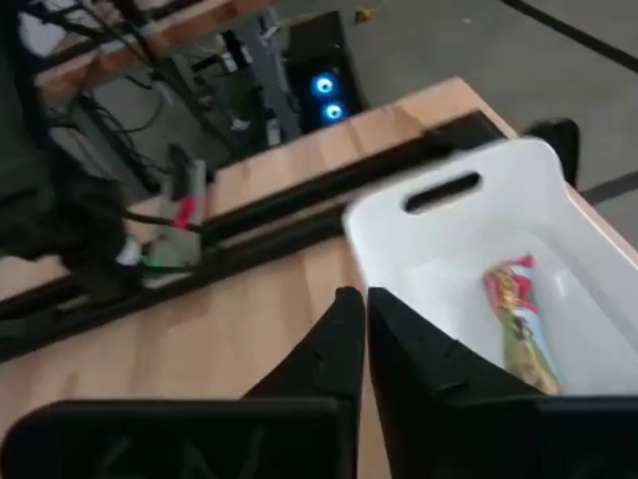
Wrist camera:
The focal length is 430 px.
the point at (178, 249) camera range = 42 cm
true distance the point at (118, 136) to the point at (225, 45) = 167 cm
lens-to-point at (412, 433) distance = 7 cm
camera range to the point at (400, 65) = 240 cm
